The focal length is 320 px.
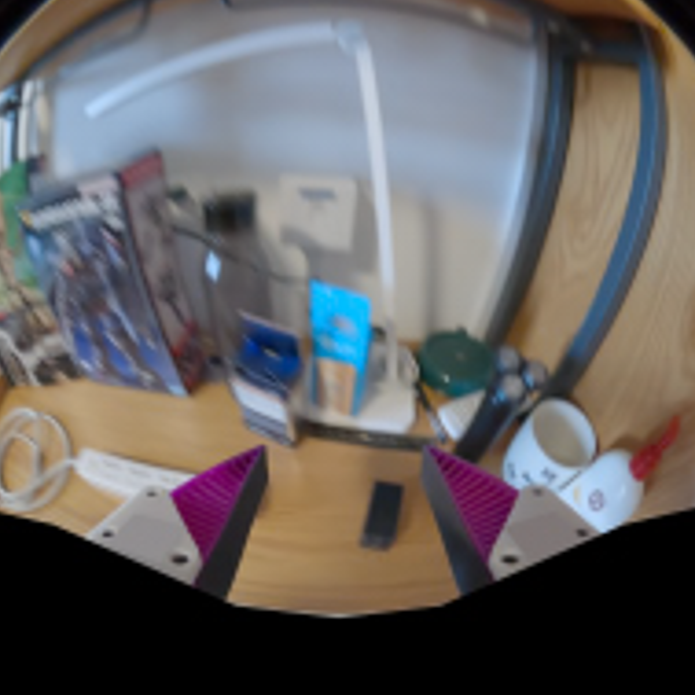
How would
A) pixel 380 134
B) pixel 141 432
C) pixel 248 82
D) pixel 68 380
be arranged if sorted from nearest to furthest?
pixel 380 134 → pixel 248 82 → pixel 141 432 → pixel 68 380

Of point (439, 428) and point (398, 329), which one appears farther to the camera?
point (398, 329)

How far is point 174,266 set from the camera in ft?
1.055

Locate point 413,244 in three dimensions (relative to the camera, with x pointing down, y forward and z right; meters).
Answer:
(-0.145, 0.434, 0.095)

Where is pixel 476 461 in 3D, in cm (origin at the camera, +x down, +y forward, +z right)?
(13.0, 32.6, 14.4)

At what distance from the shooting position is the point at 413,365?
407mm

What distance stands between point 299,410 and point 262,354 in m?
0.072

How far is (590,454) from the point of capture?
259 millimetres

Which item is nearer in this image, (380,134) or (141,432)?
(380,134)

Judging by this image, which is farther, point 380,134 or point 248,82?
point 248,82

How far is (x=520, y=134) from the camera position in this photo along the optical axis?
0.317 metres

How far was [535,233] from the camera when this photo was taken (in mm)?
370

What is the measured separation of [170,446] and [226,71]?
47.0cm

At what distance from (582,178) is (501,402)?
0.978 ft

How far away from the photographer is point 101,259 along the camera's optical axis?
237 millimetres

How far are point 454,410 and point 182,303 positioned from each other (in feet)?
1.177

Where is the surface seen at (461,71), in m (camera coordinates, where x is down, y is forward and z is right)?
(-0.339, 0.266, 0.147)

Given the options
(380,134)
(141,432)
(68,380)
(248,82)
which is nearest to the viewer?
(380,134)

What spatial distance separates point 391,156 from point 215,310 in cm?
28.3

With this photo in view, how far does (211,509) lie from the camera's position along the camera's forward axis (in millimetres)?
95

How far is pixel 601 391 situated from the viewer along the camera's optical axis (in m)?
0.275

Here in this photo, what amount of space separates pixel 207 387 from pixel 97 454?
0.185 m

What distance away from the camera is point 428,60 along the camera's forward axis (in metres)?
0.260
